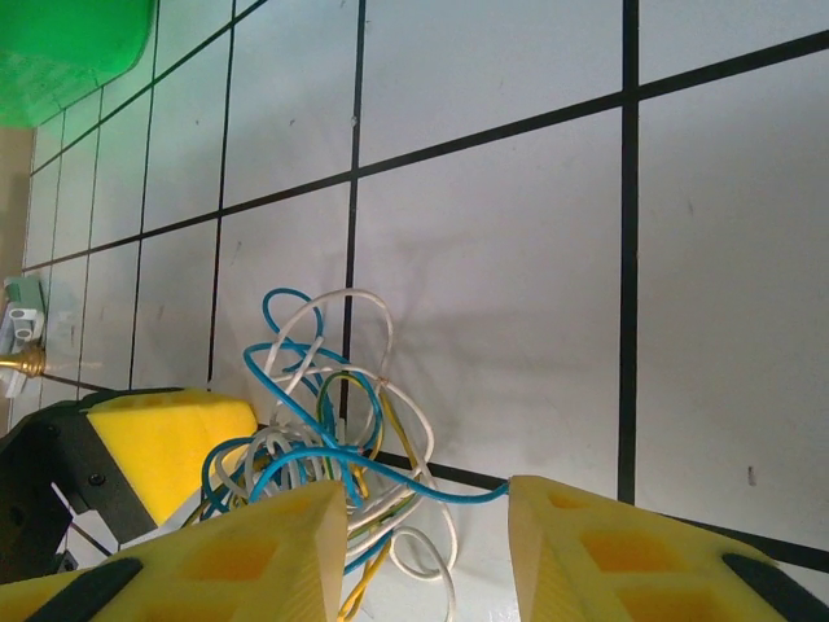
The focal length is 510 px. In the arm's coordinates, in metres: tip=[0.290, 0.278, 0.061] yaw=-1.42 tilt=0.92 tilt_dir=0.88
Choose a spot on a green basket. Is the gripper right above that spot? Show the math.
Green basket: pixel (65, 48)
Going straight down, the gripper lands at: (555, 473)
Gap right in the image ≈ -0.276 m
Gap up in the image ≈ 0.236 m
Image right, in the arm's axes = (cos(yaw), sin(yaw)) = (cos(-1.42), sin(-1.42)) = (0.150, -0.989)
Image up, in the arm's axes = (-sin(yaw), cos(yaw)) = (0.989, 0.150)
Move = gap right × image right + gap up × image up = -0.276 × (0.150, -0.989) + 0.236 × (0.989, 0.150) = (0.192, 0.308) m
Target = tip + move = (0.290, 0.278) + (0.192, 0.308) = (0.482, 0.586) m
Distance to move = √(0.192² + 0.308²) = 0.363 m
Lined up (within 0.02 m)? 0.363 ≥ 0.02, so no
